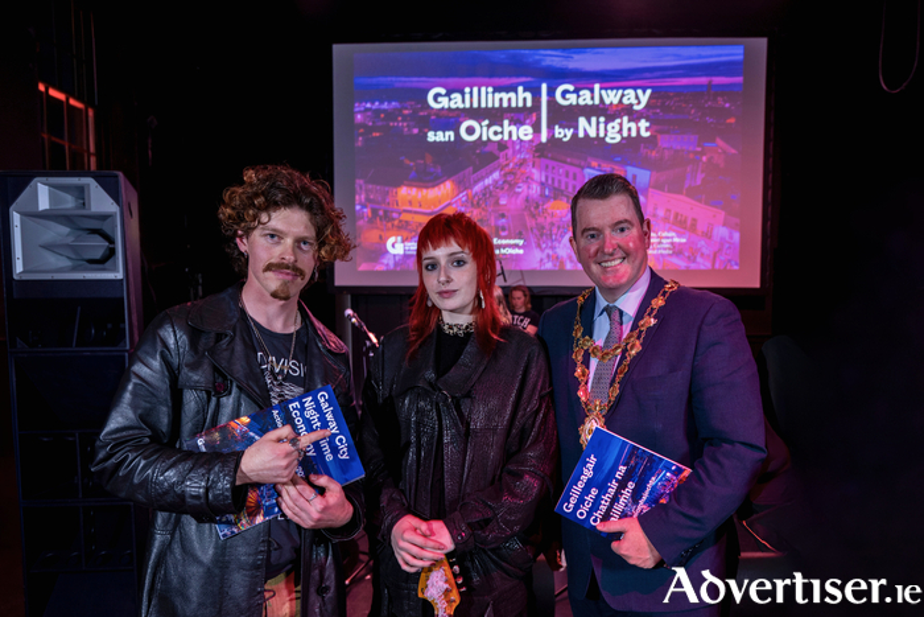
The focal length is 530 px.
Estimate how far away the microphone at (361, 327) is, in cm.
360.0
